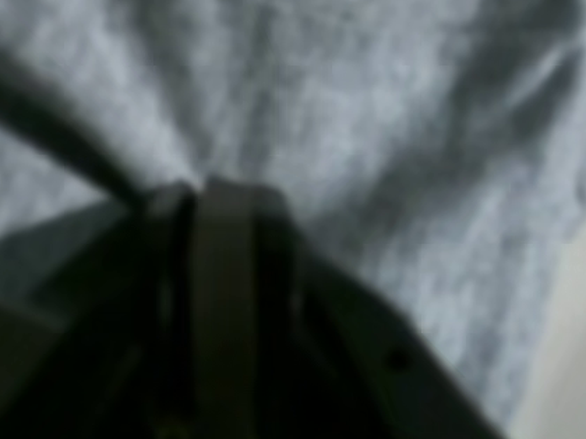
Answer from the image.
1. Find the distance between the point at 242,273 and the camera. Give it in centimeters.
Around 9.5 cm.
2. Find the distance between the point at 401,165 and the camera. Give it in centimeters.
Around 12.8 cm.
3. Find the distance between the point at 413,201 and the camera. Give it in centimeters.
Around 13.0 cm.
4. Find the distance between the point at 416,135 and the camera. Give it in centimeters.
Around 12.8 cm.
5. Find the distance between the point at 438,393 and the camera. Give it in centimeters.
Around 7.6 cm.
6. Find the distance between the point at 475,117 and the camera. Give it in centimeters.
Around 13.3 cm.
